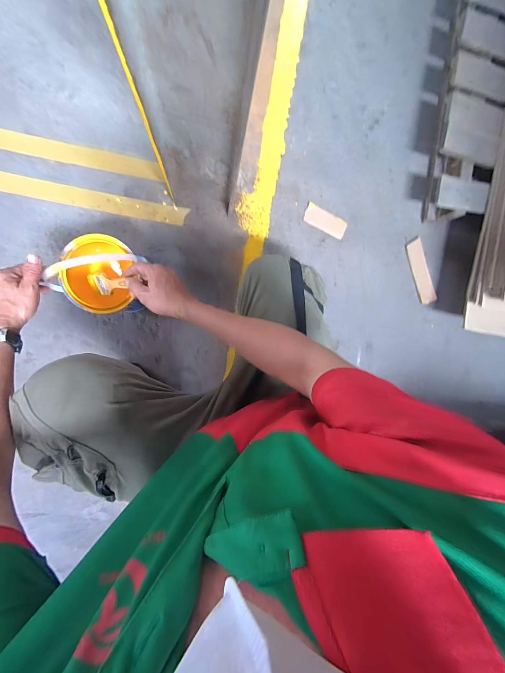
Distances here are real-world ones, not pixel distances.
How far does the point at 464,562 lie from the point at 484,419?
117.9cm

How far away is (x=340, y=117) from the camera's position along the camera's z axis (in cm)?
76.7

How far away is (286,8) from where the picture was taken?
0.730 metres

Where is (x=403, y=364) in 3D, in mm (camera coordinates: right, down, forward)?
(500, 93, 890)

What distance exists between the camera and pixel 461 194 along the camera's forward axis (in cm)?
73.1

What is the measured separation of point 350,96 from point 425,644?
3.490 ft

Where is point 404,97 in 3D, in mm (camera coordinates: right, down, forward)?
(450, -706, 793)

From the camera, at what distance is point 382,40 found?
77.4 cm

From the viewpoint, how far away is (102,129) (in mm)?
701

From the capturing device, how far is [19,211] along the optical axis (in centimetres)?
68.6

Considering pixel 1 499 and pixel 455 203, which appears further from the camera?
pixel 455 203

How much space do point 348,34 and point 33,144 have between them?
0.896 m

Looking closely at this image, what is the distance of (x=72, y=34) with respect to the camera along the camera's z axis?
0.670 metres

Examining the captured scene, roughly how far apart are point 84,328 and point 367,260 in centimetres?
84.6

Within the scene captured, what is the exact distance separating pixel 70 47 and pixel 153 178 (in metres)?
0.365

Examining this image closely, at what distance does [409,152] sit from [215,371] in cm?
88.2

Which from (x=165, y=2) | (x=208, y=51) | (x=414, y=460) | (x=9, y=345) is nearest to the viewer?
(x=414, y=460)

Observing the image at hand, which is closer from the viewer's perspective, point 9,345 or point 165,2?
point 165,2

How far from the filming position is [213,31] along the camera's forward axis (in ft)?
0.940

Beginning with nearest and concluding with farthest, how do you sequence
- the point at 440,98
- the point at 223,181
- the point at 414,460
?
the point at 414,460
the point at 223,181
the point at 440,98

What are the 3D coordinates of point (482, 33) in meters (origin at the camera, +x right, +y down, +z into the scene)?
(0.601, -0.791, 0.700)

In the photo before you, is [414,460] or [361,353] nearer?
[414,460]

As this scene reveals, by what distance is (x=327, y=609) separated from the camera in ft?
0.423
